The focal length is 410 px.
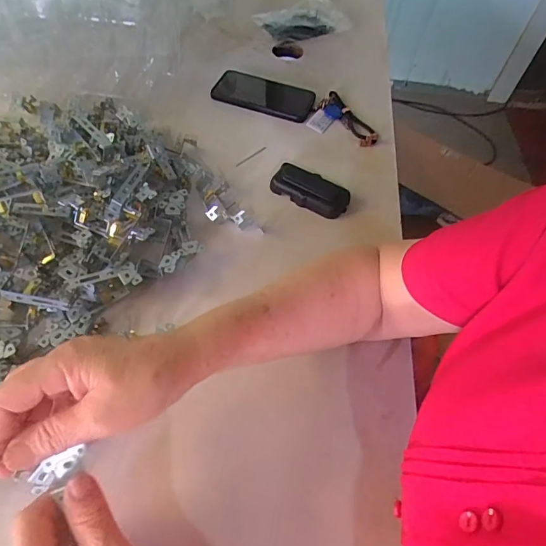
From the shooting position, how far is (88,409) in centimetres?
25.2

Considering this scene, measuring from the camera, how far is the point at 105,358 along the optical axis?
10.29 inches

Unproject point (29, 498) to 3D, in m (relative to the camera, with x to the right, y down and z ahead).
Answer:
(-0.209, 0.193, 0.343)

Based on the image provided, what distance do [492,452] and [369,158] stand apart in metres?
0.477

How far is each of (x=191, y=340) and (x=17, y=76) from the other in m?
0.570

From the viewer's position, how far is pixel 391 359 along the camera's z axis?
0.431 meters

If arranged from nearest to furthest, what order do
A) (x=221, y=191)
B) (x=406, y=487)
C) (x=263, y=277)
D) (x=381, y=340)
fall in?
(x=406, y=487) → (x=381, y=340) → (x=263, y=277) → (x=221, y=191)

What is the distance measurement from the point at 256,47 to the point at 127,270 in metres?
0.581

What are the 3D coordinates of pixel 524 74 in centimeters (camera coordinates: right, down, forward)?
(119.9, -95.0, 197.7)

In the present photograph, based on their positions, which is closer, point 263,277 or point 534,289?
point 534,289

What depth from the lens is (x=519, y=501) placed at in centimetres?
23.4

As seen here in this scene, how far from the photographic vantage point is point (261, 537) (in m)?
0.347

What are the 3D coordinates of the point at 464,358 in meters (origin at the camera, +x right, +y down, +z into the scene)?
(0.139, 0.062, 0.302)

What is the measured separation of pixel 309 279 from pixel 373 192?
0.272 m

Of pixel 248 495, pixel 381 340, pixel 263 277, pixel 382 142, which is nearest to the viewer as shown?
pixel 248 495

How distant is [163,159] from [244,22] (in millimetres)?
465

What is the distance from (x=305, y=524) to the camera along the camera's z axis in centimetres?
35.6

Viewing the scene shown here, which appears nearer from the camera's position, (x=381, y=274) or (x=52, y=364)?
(x=52, y=364)

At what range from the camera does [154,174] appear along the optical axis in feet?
1.761

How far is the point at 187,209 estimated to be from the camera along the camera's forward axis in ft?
1.783

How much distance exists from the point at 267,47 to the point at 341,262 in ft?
1.954

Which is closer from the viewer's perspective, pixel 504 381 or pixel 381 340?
pixel 504 381

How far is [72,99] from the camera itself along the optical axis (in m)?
0.615
